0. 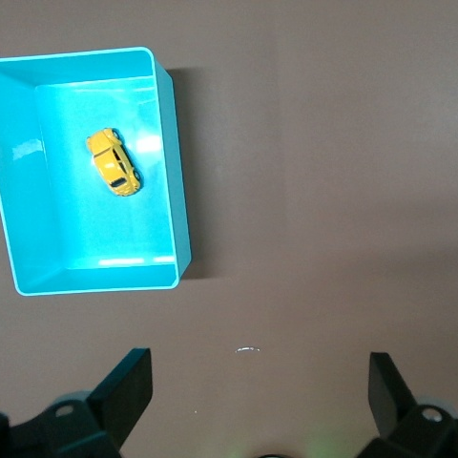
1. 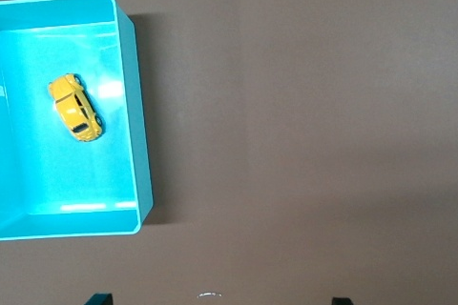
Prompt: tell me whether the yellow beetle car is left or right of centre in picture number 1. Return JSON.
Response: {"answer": "left"}

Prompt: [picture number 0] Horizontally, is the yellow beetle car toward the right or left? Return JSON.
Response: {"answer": "left"}

